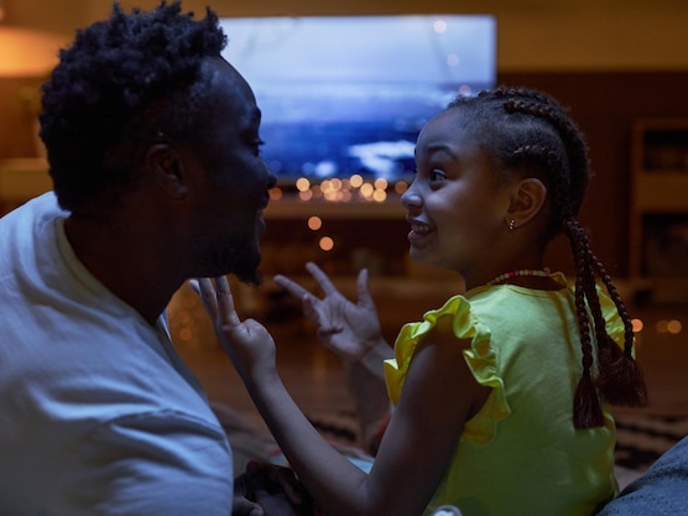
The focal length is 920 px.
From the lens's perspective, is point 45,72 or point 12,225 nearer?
point 12,225

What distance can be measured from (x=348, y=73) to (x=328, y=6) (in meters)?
0.31

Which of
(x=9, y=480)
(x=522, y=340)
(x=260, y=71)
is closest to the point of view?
(x=9, y=480)

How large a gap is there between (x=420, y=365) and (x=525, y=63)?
386 cm

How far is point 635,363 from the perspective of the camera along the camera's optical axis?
95cm

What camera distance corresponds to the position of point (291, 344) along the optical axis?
11.7 feet

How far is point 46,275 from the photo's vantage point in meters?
0.67

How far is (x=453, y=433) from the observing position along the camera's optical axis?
2.78 ft

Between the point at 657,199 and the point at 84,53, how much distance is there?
164 inches

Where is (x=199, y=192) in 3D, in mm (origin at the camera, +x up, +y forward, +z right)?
(50, 697, -109)

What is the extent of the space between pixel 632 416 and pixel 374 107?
2121 mm

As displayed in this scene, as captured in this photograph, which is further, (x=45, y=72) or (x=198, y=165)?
(x=45, y=72)

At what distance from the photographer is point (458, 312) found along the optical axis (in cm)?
82

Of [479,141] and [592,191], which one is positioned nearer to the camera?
[479,141]

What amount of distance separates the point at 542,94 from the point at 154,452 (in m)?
0.59

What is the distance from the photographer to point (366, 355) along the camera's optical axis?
51.3 inches

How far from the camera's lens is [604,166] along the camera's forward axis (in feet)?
15.1

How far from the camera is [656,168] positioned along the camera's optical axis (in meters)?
4.51

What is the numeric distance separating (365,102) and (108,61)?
3.63 meters

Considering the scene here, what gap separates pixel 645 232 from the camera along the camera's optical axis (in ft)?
15.0

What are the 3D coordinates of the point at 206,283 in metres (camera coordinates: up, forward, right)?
(-0.03, 0.95, -0.14)

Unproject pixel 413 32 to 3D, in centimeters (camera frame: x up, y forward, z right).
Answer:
(103, 422, 32)

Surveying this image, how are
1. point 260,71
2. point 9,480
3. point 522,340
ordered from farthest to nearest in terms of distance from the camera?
point 260,71
point 522,340
point 9,480
